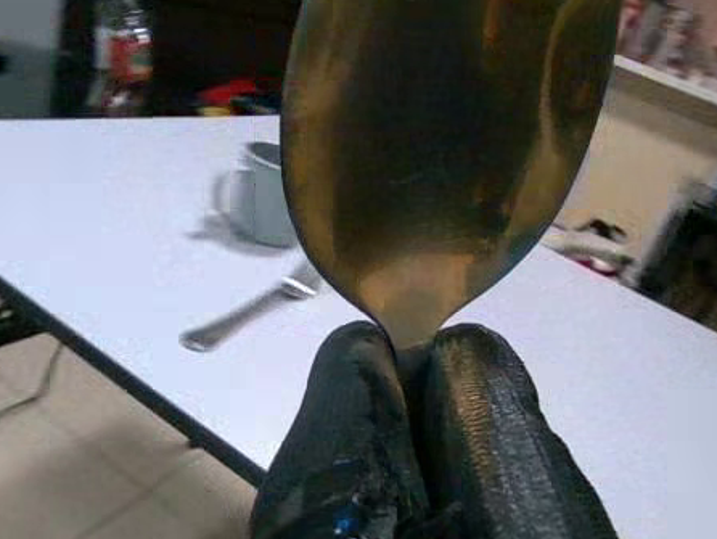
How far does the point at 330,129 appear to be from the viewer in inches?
3.42

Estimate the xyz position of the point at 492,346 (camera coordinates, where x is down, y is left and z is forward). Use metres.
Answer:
(0.011, -0.019, 0.090)

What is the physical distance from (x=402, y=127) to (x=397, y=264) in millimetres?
20

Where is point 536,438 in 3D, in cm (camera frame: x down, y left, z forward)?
(1.8, -1.9, 6.8)

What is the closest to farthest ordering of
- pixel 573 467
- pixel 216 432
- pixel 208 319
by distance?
pixel 573 467 < pixel 216 432 < pixel 208 319

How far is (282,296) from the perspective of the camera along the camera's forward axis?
1.655 ft

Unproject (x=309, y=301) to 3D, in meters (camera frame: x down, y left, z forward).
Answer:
(0.025, 0.039, 0.513)

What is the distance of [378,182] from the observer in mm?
91

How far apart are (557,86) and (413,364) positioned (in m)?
0.044

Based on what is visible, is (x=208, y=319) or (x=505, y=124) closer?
(x=505, y=124)

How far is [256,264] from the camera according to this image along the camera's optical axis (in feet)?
1.780

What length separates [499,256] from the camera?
0.101 metres

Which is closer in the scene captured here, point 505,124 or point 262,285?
point 505,124

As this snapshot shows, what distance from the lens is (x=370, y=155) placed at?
0.089 metres

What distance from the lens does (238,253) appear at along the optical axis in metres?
0.550

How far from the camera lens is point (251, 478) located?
0.334 meters

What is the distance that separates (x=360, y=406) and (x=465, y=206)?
0.122 ft

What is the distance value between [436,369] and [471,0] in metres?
0.049

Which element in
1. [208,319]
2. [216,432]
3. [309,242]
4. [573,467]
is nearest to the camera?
[573,467]

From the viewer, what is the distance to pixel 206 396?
1.214 feet
